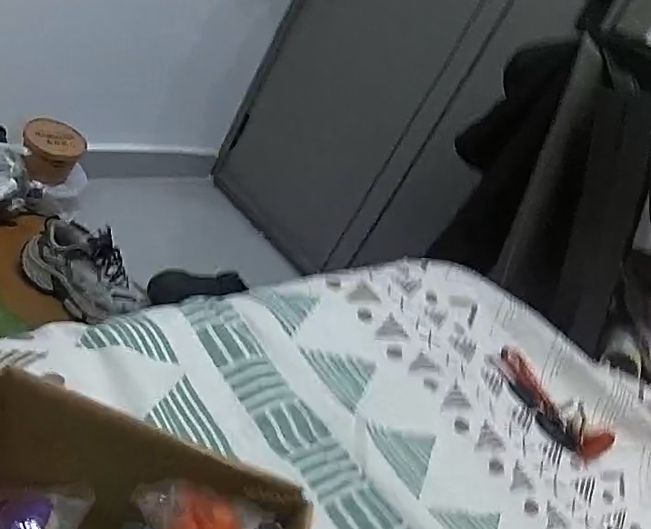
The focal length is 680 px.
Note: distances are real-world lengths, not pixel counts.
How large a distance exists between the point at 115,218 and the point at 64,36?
0.418 meters

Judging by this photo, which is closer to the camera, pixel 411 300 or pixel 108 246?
pixel 411 300

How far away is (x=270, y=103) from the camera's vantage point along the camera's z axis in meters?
1.680

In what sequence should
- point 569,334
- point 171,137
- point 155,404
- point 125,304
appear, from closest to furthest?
point 155,404, point 569,334, point 125,304, point 171,137

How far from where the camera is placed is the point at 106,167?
1.516m

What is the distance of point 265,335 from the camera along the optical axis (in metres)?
0.527

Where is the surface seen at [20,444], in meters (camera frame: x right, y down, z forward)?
(-0.138, 0.080, 0.276)

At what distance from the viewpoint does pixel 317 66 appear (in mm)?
1578

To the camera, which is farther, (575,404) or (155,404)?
(575,404)

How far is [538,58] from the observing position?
3.250 feet

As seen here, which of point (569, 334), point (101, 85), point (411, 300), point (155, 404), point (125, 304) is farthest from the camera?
point (101, 85)

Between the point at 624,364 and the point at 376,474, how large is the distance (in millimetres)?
535

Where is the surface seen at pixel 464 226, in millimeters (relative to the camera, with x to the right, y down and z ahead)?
(210, -60, 1010)

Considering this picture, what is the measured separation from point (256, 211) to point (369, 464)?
130.8 cm

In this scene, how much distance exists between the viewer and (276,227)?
5.552 ft

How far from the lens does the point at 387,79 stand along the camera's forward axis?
1.462 metres

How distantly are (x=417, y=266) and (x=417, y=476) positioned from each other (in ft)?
1.076

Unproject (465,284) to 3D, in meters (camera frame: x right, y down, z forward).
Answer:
(0.163, 0.019, 0.780)

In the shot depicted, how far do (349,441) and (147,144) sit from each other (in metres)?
1.263

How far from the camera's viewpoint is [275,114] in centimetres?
167.2

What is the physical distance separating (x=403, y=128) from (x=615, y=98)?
2.385 ft

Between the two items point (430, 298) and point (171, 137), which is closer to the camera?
point (430, 298)

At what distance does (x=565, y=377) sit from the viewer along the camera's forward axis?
707 mm
